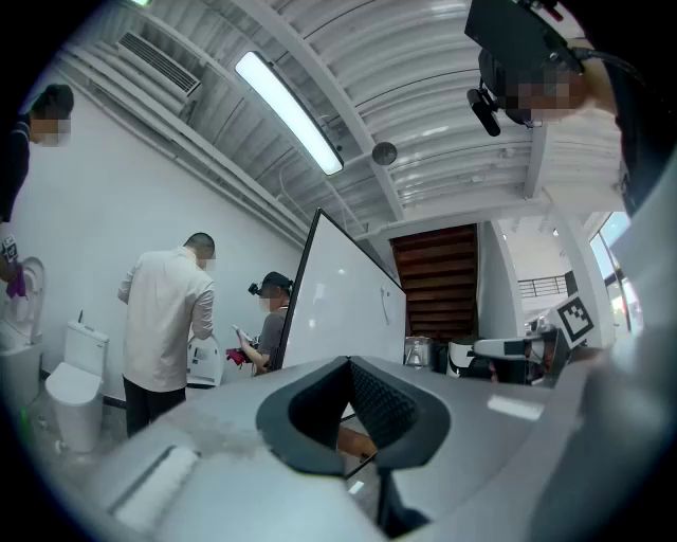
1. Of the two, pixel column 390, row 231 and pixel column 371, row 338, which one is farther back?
Pixel column 390, row 231.
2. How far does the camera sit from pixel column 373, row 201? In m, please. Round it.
Around 1.9 meters.
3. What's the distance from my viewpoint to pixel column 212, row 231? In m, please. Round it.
Around 1.5 meters.
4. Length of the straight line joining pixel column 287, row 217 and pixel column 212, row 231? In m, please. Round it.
Around 1.0 meters.
